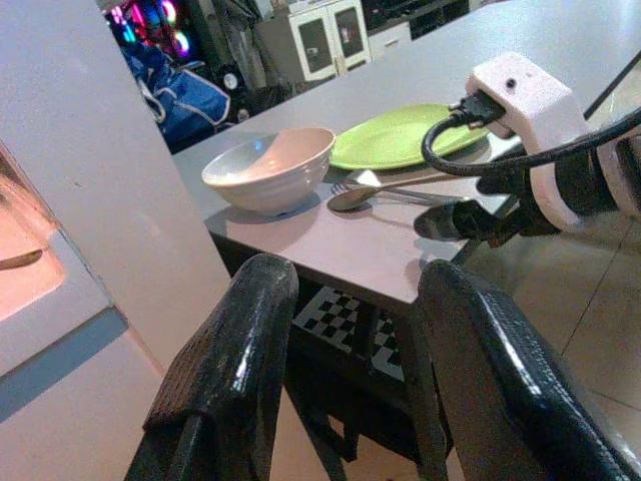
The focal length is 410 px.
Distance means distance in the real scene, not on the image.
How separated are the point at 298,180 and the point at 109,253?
0.618ft

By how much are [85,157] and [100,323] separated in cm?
12.1

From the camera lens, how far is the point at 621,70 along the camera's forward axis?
56.1 centimetres

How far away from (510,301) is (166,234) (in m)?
0.280

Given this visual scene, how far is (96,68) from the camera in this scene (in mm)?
251

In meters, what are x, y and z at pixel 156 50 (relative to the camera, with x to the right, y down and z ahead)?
(-0.370, -0.417, 0.882)

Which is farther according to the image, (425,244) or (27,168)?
(425,244)

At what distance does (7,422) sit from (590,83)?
0.717 metres

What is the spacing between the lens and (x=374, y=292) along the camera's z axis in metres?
0.307

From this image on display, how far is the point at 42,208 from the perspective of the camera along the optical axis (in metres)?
0.262

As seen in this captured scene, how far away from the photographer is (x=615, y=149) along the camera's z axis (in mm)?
197

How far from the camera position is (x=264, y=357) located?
0.068 meters

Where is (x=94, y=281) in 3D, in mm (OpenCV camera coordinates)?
(-161, 27, 282)

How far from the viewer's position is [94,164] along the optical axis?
263 millimetres

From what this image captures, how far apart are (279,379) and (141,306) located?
261 millimetres

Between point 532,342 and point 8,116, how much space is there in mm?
282

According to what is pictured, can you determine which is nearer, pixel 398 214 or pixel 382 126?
pixel 398 214

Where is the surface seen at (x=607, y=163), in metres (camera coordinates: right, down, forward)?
(0.139, -0.039, 0.201)

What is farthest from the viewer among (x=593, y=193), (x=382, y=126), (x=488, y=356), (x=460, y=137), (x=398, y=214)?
(x=382, y=126)

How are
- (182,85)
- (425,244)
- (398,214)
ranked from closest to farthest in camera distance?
(425,244), (398,214), (182,85)

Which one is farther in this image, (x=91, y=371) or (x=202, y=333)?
(x=91, y=371)

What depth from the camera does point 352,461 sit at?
2.824ft

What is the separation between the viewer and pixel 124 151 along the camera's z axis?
0.273 m
